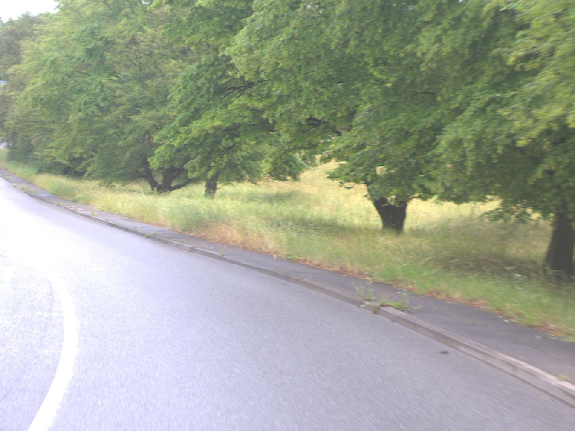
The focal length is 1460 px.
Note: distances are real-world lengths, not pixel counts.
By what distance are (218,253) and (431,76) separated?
8.07 m

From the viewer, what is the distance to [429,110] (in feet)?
80.9

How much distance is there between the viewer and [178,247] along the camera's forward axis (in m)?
34.0

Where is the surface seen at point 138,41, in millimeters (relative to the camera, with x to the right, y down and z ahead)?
(-6794, -7893, 66801)

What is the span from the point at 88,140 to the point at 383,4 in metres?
54.1

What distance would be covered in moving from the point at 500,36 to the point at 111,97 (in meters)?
47.6

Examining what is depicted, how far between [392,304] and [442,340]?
2.88 metres

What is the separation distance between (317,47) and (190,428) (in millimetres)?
15607

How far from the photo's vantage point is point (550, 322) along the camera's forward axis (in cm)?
1637

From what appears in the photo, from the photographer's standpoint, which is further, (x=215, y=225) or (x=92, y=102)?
(x=92, y=102)

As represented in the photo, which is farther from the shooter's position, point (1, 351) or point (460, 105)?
point (460, 105)

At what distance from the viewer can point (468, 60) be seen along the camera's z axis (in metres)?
22.7

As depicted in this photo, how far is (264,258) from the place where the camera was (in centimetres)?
2969

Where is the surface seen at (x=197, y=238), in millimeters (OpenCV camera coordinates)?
(-2177, 542, 35178)

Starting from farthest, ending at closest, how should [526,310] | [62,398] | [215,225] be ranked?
[215,225] > [526,310] > [62,398]

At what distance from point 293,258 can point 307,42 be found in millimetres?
6581

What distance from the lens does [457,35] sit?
73.4 feet

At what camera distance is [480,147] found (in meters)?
21.4

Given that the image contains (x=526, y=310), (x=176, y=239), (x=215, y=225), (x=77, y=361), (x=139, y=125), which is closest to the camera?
(x=77, y=361)

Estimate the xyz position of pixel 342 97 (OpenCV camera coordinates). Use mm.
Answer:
(938, -1990, 24720)

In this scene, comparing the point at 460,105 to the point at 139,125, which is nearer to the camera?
the point at 460,105

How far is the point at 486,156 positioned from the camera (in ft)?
71.3

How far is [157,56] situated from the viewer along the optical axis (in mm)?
66809
